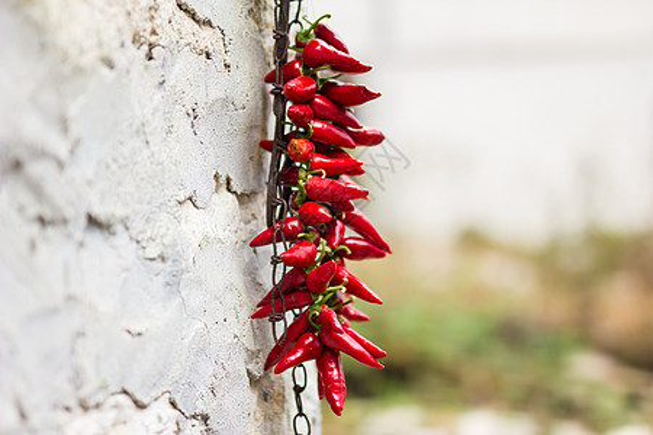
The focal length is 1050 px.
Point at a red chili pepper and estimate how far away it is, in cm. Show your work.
Location: (333, 380)
Endpoints: (327, 350), (338, 415)
Apparent size = sqrt((338 - 327)^2 + (415 - 350)^2) = 66 px
Real size: about 6.2 cm
Depth = focal length * real size / apparent size = 1050 * 6.2 / 66 = 98.6 cm
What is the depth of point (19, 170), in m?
0.730
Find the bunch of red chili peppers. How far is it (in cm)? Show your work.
Location: (322, 216)
Endpoints: (319, 19), (337, 413)
Apparent size = sqrt((337 - 319)^2 + (413 - 19)^2) = 394 px
Real size: about 37.3 cm
Depth = focal length * real size / apparent size = 1050 * 37.3 / 394 = 99.4 cm
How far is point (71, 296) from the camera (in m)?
0.766
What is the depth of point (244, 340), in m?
0.990
